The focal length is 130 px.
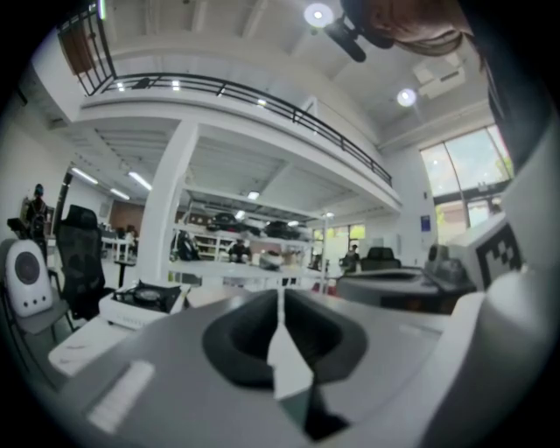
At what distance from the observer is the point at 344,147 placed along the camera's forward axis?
259.0 cm

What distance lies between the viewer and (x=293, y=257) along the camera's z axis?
6.856ft

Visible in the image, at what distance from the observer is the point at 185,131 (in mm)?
1064

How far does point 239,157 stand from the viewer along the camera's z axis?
2138mm

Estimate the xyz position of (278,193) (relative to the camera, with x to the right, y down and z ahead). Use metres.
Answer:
(-0.069, -0.866, 3.656)

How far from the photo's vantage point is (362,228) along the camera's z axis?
4647mm

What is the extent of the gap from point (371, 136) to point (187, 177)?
5.614 m

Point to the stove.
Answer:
[144, 297]

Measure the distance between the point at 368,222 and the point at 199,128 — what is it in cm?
524.9

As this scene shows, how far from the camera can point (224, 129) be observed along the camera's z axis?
1.259 meters

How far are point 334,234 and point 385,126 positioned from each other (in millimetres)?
4955

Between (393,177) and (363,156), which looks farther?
(393,177)

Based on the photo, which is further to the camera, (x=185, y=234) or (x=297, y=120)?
(x=297, y=120)

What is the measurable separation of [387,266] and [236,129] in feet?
7.972

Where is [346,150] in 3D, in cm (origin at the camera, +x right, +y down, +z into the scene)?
(146.0, -165.4, 251.7)

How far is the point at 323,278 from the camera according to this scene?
1.709 metres

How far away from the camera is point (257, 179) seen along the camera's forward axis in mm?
2961

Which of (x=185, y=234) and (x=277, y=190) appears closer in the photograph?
(x=185, y=234)
